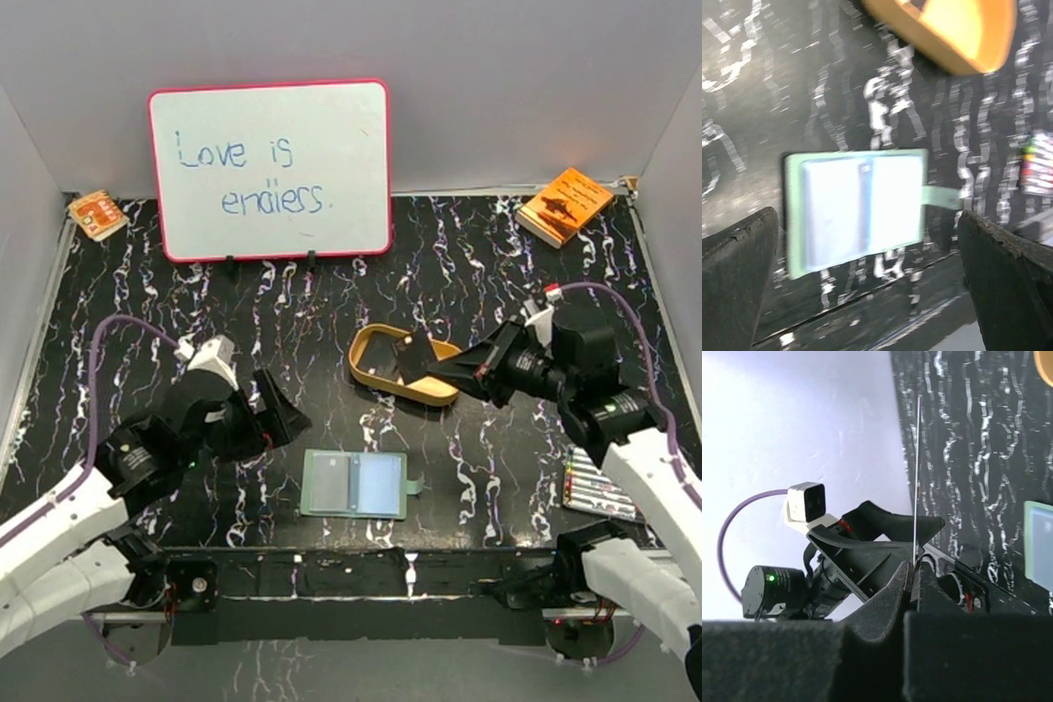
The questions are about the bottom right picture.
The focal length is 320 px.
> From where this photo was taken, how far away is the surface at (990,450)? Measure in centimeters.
42.4 cm
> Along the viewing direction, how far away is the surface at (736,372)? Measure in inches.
28.9 in
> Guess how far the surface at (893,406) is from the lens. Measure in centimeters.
81.8 cm
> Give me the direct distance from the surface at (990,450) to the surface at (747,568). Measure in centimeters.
64.9 cm
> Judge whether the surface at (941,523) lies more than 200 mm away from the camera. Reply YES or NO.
YES
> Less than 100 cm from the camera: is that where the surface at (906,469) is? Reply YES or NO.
YES
